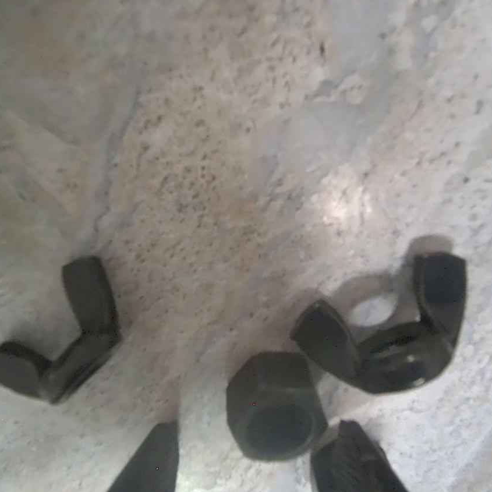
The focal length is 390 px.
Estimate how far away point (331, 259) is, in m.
0.083
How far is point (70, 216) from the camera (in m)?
0.074
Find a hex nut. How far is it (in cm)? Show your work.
Pixel: (274, 410)
Endpoints: (255, 356), (289, 458)
Span in pixels = sqrt((289 - 255)**2 + (458 - 356)**2) = 108 px
Real span ~ 2.3 cm
Distance from the camera = focal length * real span / span in pixels = 390 * 2.3 / 108 = 8.3 cm
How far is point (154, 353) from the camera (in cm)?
8.7
